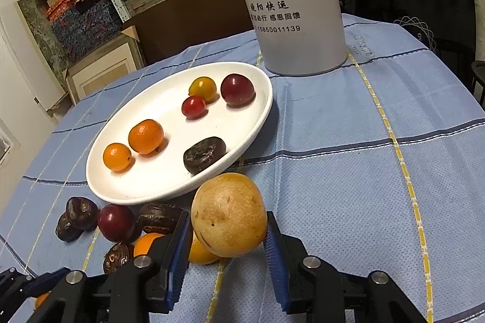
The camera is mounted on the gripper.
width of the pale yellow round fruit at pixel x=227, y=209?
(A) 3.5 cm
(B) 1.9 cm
A
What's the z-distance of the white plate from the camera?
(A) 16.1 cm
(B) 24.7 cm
B
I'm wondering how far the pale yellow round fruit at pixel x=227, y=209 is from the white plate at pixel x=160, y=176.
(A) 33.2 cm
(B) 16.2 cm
B
